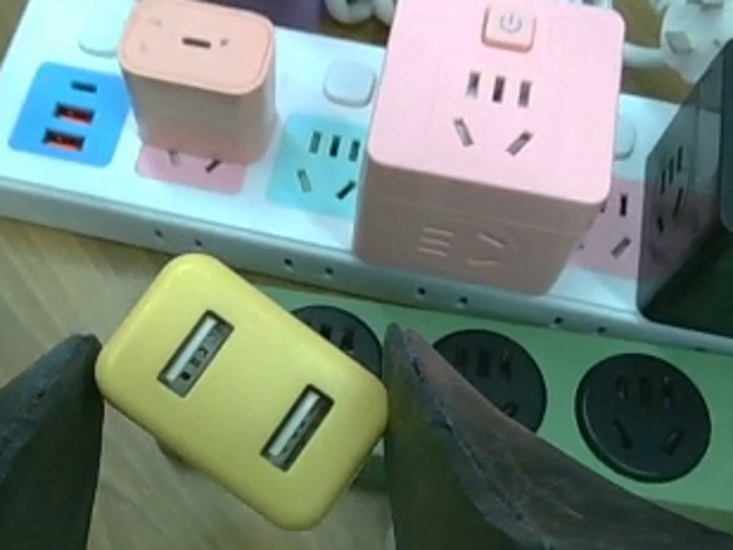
- Which lies at the greater depth: pixel (255, 354) or pixel (499, 344)?
- pixel (499, 344)
- Depth estimate for pixel (477, 430), please. Answer in cm. Roughly is fine. Say it as you would aloud.
- ten centimetres
- Is pixel (677, 359) at less than 14 centimetres from the camera?
- no
- Give the depth of pixel (648, 176) relative to the camera. Answer in cm. Roughly is fine. Say it as you would aloud.
- twenty-nine centimetres
- Work out how far pixel (368, 361) is from the camera's viewpoint. Answer in cm. Roughly is fine. Say it as you would aloud.
- twenty-six centimetres
- How far away does pixel (696, 233) sit from the point where this was shot? Answer in cm. Roughly is fine. Say it as you would aloud.
- twenty-four centimetres
